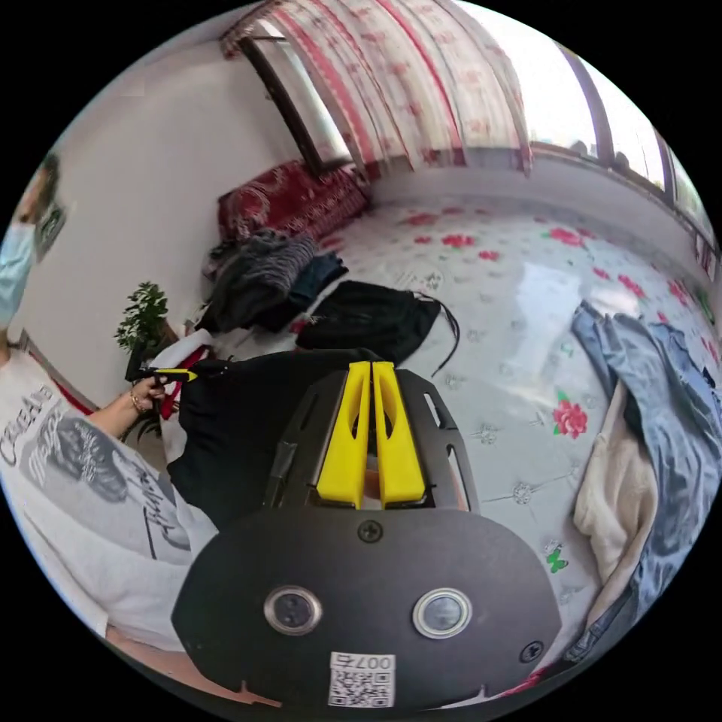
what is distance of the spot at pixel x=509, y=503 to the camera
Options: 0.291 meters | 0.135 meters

0.291 meters

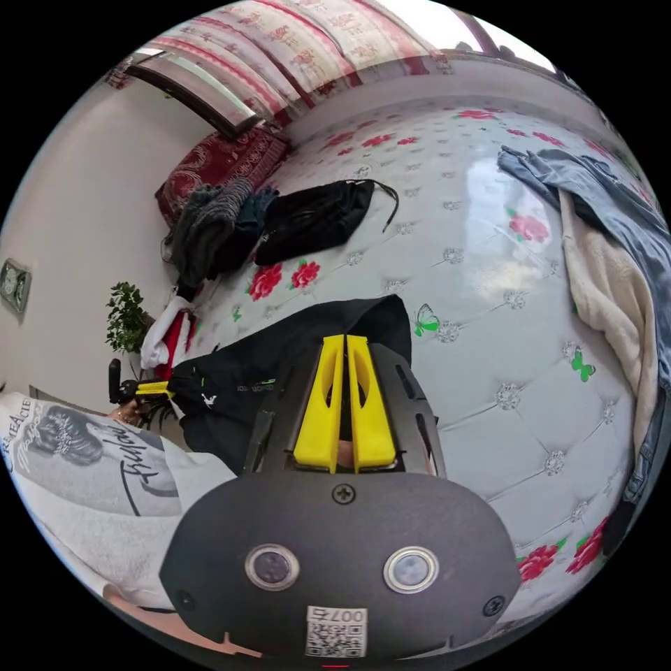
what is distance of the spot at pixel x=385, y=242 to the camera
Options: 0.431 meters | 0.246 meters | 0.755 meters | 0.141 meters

0.431 meters

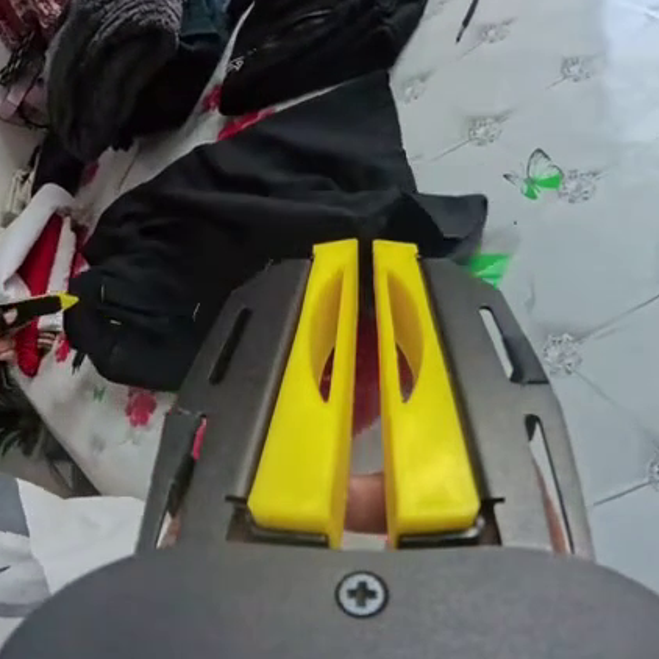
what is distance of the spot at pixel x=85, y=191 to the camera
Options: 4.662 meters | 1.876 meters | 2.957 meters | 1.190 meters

1.190 meters

